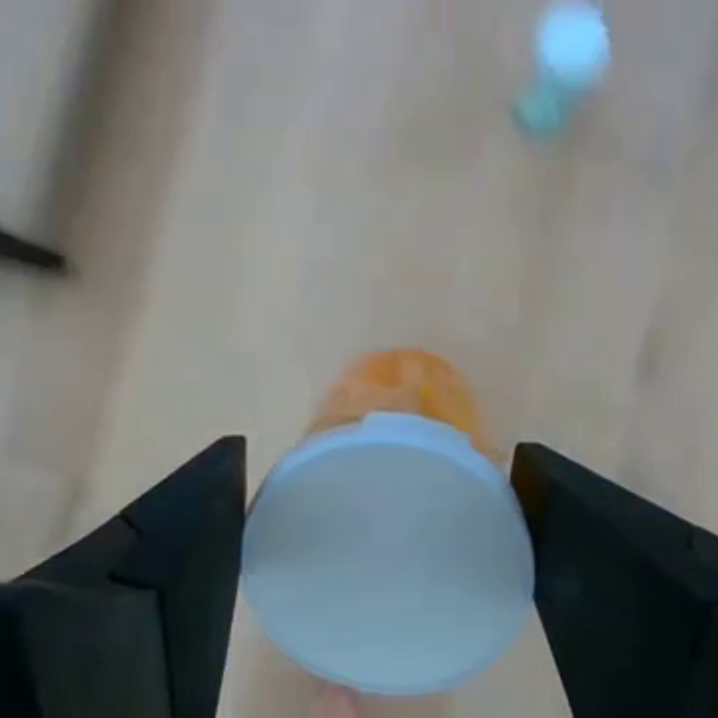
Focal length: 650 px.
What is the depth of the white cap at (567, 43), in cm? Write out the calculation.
Real span ≈ 2.7 cm
Edge pixels: (535, 43), (609, 43)
Span in pixels = 609 - 535 = 74 px
Depth = focal length * real span / span in pixels = 650 * 2.7 / 74 = 23.7 cm
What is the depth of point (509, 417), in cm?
29.6
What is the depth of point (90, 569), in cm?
6.4
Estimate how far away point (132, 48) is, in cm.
32.4
